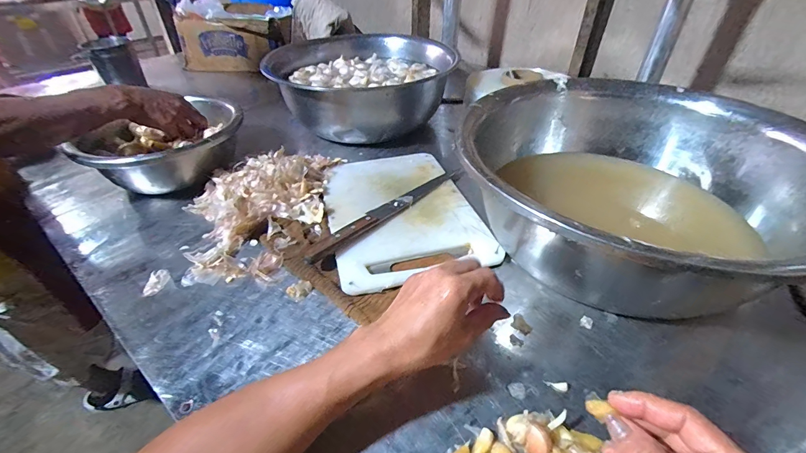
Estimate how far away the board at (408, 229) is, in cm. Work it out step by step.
Edge pixels: (338, 279), (502, 247)
True size parallel to the image plane ~ 29.1 cm
Apparent size = sqrt((502 - 338)**2 + (279 - 247)**2) = 167 px
Focal length ~ 360 px
Distance from the camera = focal length * true size / apparent size = 360 * 29.1 / 167 = 62.7 cm
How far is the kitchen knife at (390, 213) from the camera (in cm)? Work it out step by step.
Edge pixels: (305, 259), (457, 170)
True size parallel to the image plane ~ 29.8 cm
Apparent size = sqrt((457 - 305)**2 + (259 - 170)**2) = 176 px
Distance from the camera = focal length * true size / apparent size = 360 * 29.8 / 176 = 61.0 cm
